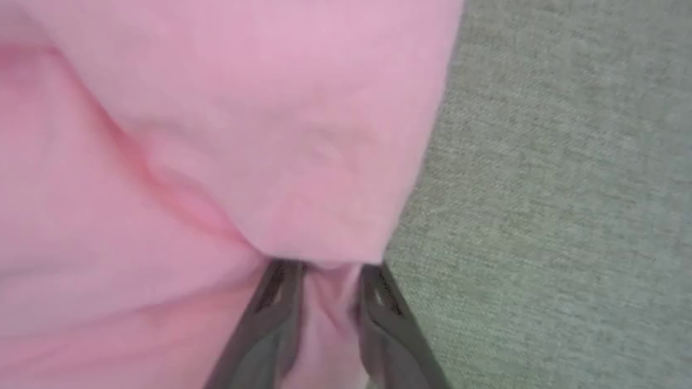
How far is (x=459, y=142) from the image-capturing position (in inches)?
4.24

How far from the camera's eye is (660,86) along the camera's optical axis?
0.359 feet

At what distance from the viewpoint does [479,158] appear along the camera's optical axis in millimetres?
107

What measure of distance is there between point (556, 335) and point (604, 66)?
0.227ft

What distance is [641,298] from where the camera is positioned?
0.106 metres

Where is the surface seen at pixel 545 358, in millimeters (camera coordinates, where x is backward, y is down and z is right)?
(-106, 42, 51)

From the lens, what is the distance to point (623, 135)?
10.8 centimetres

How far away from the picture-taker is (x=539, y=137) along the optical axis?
0.354 feet

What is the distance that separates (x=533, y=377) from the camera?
0.106 metres

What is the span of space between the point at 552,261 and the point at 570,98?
41 millimetres

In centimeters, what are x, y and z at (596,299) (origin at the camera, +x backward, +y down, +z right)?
(-10.6, 2.6, 6.3)

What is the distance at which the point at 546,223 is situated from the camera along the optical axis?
0.350 ft

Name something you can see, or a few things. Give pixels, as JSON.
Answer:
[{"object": "pink fabric", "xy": [113, 127]}]

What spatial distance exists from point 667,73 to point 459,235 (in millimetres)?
67

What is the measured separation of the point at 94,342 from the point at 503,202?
10.8cm
